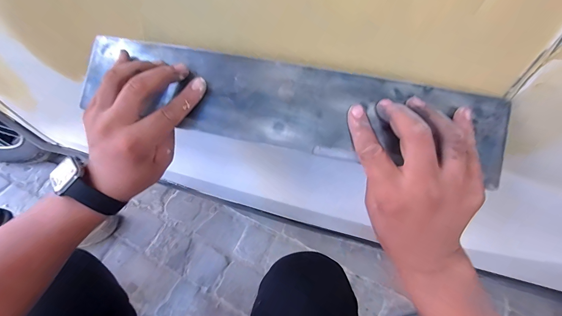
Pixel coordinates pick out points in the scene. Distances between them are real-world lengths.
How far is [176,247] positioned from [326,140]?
0.809 metres

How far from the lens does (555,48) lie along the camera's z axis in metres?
0.242

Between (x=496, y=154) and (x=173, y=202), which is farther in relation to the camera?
(x=173, y=202)

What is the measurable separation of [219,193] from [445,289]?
1.746 feet

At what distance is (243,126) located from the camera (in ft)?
0.955

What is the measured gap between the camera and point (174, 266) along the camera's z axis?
884mm

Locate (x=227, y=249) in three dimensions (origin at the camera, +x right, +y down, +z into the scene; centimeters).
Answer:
(-17.8, 30.4, 92.3)

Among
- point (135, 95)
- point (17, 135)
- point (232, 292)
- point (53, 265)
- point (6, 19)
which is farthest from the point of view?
point (17, 135)

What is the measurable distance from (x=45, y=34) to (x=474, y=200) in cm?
65.0

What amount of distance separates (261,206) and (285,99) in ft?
1.395

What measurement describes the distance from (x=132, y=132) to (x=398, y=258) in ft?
0.948

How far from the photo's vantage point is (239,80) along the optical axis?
0.300 m

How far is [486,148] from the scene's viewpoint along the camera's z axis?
0.867ft

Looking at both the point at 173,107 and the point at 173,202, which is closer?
the point at 173,107

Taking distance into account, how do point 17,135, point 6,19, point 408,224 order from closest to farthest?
point 408,224 < point 6,19 < point 17,135

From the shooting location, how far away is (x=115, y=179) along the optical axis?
29.3 cm

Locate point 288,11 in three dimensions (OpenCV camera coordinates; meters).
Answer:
(0.008, -0.157, 0.300)

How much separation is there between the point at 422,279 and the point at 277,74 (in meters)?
0.246

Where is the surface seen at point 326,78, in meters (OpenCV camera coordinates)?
(0.046, -0.081, 0.285)

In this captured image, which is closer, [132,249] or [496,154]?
[496,154]

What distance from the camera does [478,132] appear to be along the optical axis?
0.875ft

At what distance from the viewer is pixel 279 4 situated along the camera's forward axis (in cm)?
29.7

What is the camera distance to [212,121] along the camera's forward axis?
11.66 inches
